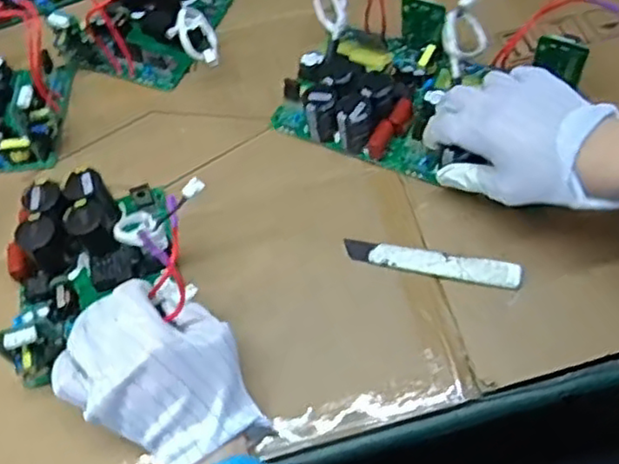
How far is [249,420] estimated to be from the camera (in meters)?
0.458

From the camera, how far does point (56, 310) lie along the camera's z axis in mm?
516

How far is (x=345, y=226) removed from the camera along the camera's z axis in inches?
21.75

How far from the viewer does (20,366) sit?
475 millimetres

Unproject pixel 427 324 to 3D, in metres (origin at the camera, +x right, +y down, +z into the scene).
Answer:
(0.087, 0.067, 0.507)

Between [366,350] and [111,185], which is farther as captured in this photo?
[111,185]

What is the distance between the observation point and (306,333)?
0.534m

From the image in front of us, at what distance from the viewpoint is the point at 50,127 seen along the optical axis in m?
0.583

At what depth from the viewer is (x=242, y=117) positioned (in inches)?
24.25

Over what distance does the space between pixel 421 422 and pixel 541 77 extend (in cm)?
25.9

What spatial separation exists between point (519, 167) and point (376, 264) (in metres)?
0.135

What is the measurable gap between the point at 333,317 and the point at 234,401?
0.111m

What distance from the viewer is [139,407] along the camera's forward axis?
1.452 ft

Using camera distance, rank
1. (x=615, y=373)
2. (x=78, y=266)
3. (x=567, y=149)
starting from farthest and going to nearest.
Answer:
(x=78, y=266) > (x=615, y=373) > (x=567, y=149)

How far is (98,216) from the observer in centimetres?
51.6

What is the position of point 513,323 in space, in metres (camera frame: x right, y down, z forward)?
(0.152, 0.068, 0.508)

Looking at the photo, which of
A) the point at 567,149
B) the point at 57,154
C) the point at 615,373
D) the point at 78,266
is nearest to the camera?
the point at 567,149

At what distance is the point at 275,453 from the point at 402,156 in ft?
0.840

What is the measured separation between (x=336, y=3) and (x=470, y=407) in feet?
1.173

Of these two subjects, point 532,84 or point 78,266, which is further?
point 78,266

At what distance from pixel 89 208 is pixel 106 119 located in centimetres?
14.5

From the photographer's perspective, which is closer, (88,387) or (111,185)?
(88,387)

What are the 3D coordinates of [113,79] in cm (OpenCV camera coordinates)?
(-18.7, -14.6, 65.2)
